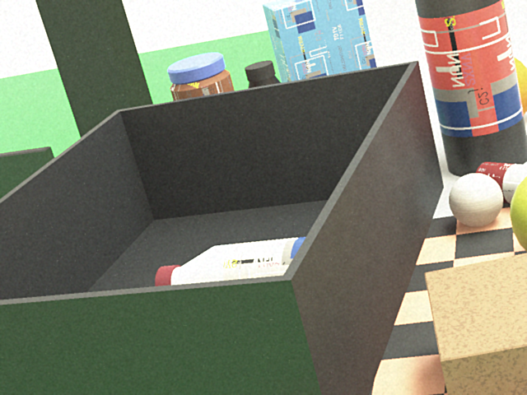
[request] Which one's nearer, point x=212, y=380 or the ball at x=475, y=200?
[reply] I'd say point x=212, y=380.
[request] Need to know if point x=343, y=230 is further from the camera than point x=214, y=84. True or false?
[reply] false
[request] Depth-wise, which is further back, point x=63, y=374 or point x=201, y=113?
[reply] Point x=201, y=113 is the more distant one.
[request] Please report the distance between the lens and point x=435, y=171. (in metres)
[reply] Looks like 0.866 metres.
[request] depth from camera for point x=308, y=206
(in metres)
[reply] It's roughly 0.926 metres from the lens.
[request] how far away is point x=308, y=206 from the ball at x=475, y=200
(in metres)
[reply] Around 0.197 metres.
